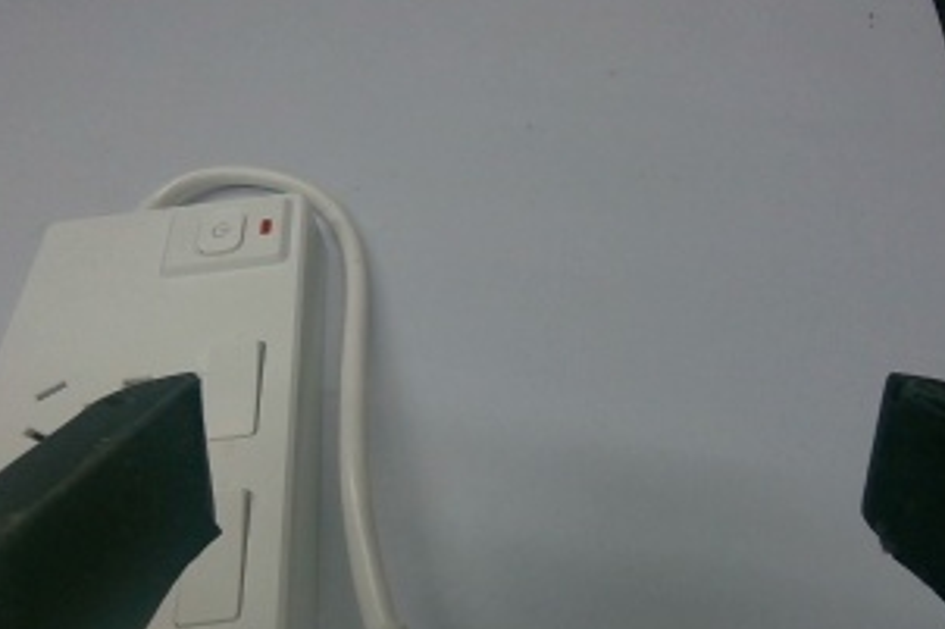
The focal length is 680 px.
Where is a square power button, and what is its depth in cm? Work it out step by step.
Pixel: (226, 236)
Opposite edges: (170, 242), (288, 229)
Apparent span = √((288 - 170)² + (242 - 229)²) = 119 px
Physical span ≈ 3.7 cm
Distance from the camera = focal length × physical span / apparent span = 680 × 3.7 / 119 = 21.1 cm
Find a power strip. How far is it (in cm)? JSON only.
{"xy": [176, 289], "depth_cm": 19.9}
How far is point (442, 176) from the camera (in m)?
0.26
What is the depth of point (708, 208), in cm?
24.3
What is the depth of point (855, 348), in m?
0.20
